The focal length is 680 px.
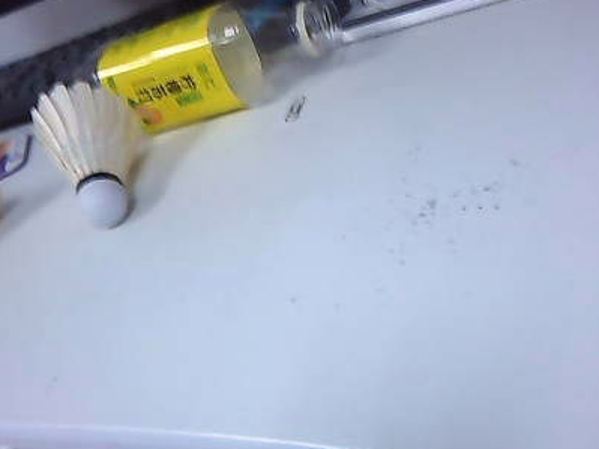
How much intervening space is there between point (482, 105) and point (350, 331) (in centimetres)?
14.3

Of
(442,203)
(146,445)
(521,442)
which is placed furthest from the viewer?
(442,203)

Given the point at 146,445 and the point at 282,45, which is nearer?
the point at 146,445

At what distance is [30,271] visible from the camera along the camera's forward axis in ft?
1.26

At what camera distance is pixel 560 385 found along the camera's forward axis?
189 mm

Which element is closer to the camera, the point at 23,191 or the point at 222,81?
the point at 222,81

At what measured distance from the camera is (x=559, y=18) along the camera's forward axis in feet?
1.18

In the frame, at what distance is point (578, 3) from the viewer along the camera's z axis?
364 millimetres

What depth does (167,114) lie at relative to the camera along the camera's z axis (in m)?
0.45

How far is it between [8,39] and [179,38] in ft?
1.27

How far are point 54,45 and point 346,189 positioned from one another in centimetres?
50.0

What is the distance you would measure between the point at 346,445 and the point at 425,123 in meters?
0.18

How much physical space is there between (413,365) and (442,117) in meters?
0.15

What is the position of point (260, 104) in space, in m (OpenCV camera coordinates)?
(-0.025, -0.076, 0.436)

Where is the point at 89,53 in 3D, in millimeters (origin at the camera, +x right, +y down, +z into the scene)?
(-179, -146, 598)

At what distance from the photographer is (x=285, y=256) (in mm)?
295

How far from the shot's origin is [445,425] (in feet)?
0.64

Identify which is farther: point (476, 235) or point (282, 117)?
point (282, 117)

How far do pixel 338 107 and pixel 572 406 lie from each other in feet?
0.79

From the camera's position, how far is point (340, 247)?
28.4cm

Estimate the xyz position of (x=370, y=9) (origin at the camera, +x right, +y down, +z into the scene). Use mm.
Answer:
(50, -150, 484)

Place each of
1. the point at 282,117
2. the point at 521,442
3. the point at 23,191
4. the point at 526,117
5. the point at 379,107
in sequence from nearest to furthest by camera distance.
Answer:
1. the point at 521,442
2. the point at 526,117
3. the point at 379,107
4. the point at 282,117
5. the point at 23,191

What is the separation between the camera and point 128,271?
0.34 metres
